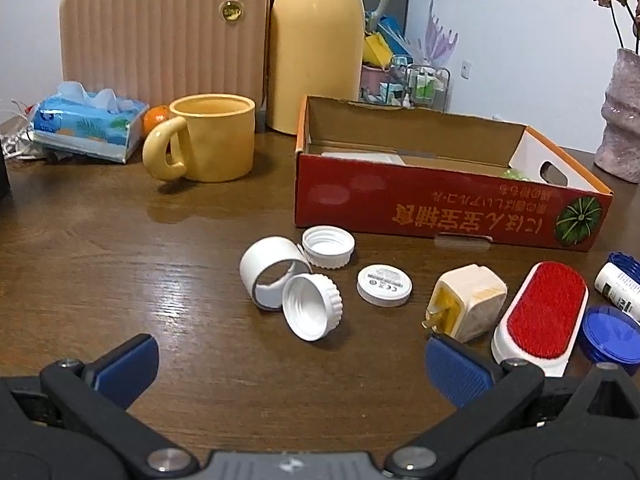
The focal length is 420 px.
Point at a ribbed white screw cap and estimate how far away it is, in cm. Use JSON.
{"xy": [313, 307], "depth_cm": 25.3}
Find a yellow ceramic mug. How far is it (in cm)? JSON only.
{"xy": [205, 138], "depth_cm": 41.3}
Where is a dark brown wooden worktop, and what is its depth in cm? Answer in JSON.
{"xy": [81, 264], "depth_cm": 30.5}
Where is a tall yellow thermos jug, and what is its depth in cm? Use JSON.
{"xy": [316, 33], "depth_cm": 51.8}
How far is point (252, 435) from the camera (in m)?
0.196
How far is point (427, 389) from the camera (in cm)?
22.6
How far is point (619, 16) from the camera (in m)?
0.752
